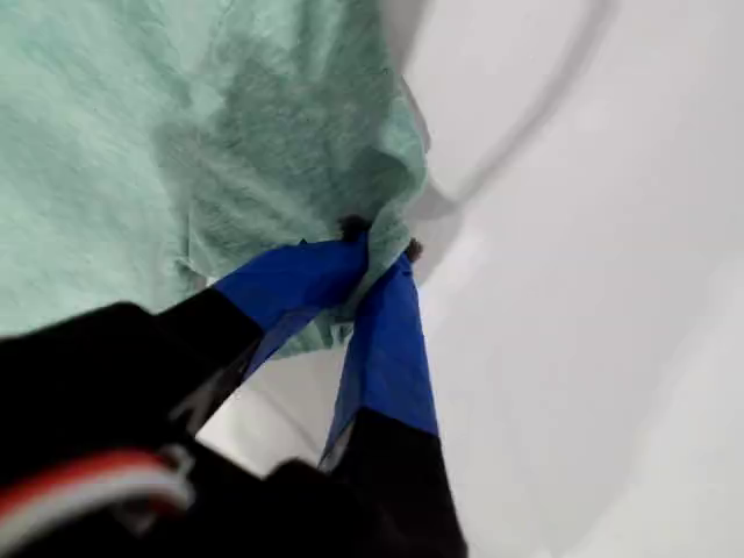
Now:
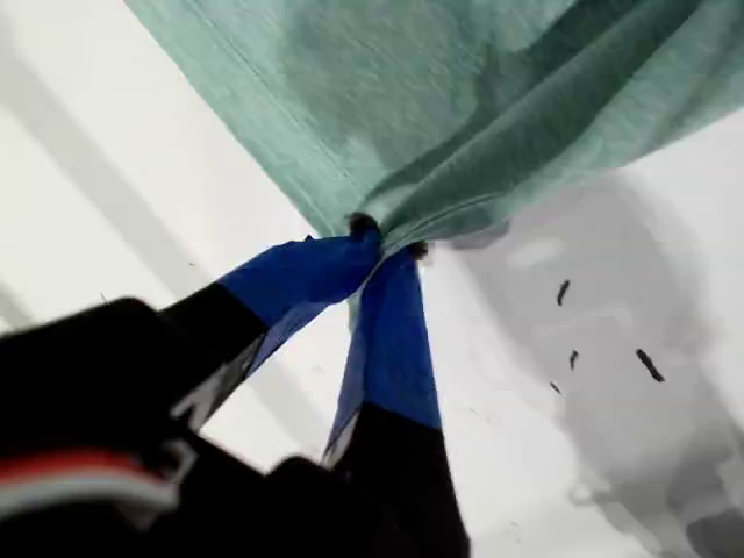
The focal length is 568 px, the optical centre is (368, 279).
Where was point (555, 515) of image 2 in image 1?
out of view
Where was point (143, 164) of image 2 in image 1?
out of view
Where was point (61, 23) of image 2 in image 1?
out of view
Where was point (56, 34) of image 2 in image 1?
out of view
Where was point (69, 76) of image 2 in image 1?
out of view
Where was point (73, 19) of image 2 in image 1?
out of view
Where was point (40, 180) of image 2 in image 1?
out of view
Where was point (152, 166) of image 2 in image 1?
out of view
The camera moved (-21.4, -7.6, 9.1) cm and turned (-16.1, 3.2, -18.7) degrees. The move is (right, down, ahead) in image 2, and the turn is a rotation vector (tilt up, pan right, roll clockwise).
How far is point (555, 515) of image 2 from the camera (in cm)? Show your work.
In image 1: out of view, so can't triangulate
Depth ≈ 27.7 cm
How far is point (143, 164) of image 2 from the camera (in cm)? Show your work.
In image 1: out of view, so can't triangulate
Depth ≈ 24.3 cm
